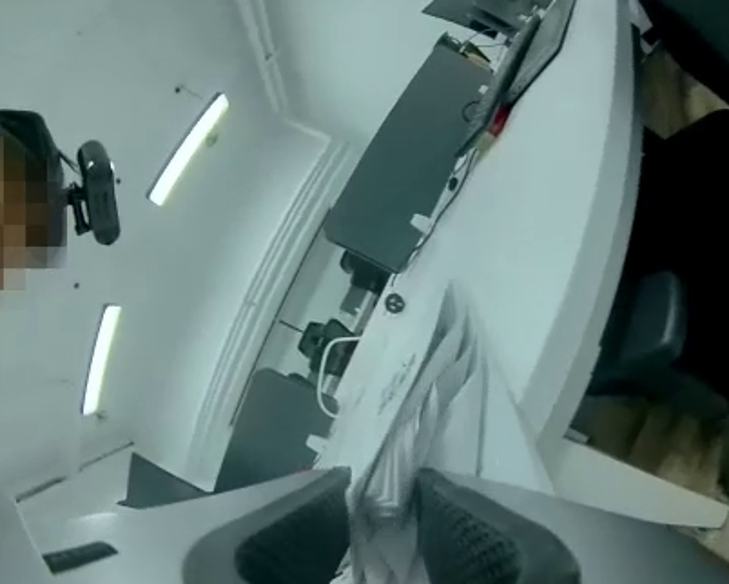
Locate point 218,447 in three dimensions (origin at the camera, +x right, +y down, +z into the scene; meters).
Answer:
(-2.207, 2.215, 3.408)

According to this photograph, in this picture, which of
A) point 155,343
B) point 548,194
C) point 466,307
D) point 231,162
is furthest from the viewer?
point 231,162

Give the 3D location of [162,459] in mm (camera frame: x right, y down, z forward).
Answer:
(-2880, 2215, 2918)

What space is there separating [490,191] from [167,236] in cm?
371.1

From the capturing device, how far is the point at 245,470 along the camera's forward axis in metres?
0.635

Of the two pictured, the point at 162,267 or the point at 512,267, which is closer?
the point at 512,267

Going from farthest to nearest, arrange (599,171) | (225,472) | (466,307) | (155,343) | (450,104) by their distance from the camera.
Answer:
(155,343)
(450,104)
(225,472)
(466,307)
(599,171)

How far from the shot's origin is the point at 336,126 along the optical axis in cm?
352.4

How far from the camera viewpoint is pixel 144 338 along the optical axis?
298.9 cm

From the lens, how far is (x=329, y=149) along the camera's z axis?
3.515 metres

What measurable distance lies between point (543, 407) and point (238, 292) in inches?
138.91

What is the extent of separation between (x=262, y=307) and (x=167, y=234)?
1.477 m

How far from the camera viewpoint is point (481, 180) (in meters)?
0.433

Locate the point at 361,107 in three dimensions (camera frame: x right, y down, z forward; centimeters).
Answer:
(-5.7, -217.7, 299.7)

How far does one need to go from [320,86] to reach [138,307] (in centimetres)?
341.2

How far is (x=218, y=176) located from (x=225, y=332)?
200.1 cm

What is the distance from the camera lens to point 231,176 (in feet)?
10.920

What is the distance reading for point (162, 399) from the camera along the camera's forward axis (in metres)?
2.984

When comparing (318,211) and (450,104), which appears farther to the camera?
(318,211)

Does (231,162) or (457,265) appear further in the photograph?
(231,162)

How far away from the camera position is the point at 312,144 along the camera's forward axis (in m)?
3.533

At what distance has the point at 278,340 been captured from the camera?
3802 mm

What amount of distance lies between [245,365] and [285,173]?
2.618 metres
